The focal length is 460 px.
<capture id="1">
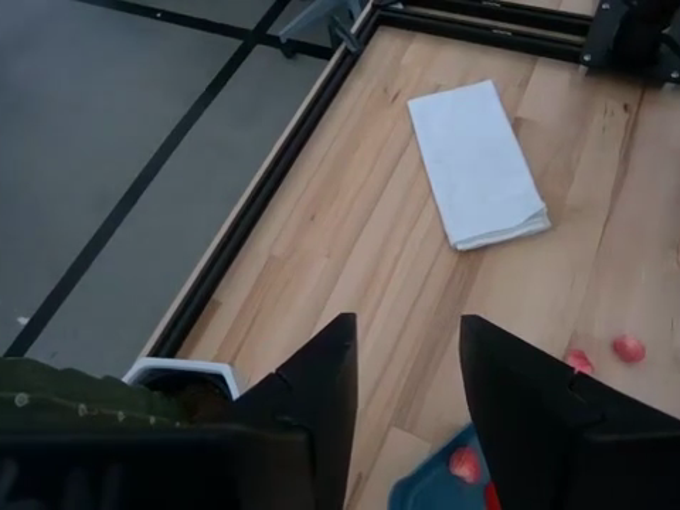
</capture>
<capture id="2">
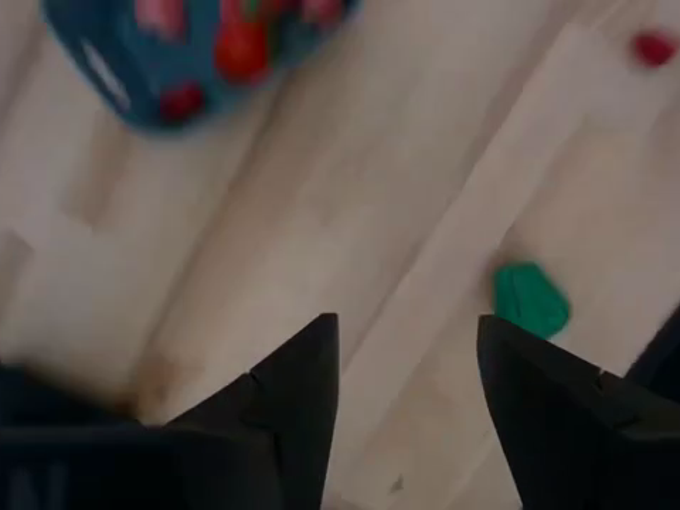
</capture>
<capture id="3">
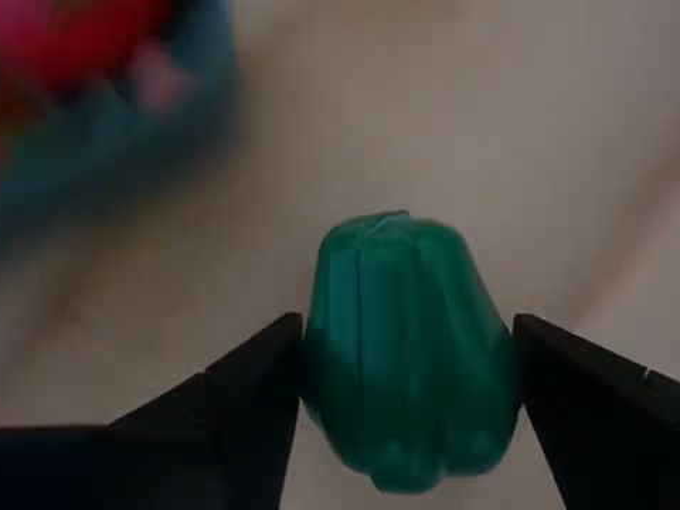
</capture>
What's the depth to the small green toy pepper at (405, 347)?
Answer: approx. 0.08 meters
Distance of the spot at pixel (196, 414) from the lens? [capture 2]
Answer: approx. 0.06 meters
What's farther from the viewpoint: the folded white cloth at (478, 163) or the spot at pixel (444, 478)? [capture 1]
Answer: the folded white cloth at (478, 163)
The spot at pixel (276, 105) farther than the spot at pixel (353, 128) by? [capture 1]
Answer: approx. 1.24 meters
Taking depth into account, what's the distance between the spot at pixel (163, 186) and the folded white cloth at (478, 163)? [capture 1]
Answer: approx. 1.48 meters
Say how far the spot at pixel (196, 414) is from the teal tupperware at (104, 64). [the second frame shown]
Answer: approx. 0.26 meters
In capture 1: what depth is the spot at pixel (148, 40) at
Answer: approx. 2.19 meters
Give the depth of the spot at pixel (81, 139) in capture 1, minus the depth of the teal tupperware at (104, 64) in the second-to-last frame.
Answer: 1.70 meters
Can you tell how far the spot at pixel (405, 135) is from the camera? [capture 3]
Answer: approx. 0.15 meters
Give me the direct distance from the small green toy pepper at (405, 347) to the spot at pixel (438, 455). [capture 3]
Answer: approx. 0.02 meters
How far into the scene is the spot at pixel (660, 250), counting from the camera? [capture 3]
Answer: approx. 0.14 meters
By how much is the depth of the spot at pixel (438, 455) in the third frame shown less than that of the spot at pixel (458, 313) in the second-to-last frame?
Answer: 0.25 meters
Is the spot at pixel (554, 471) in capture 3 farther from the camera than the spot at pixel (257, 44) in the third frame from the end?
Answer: no
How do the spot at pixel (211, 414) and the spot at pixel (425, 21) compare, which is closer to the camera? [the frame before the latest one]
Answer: the spot at pixel (211, 414)
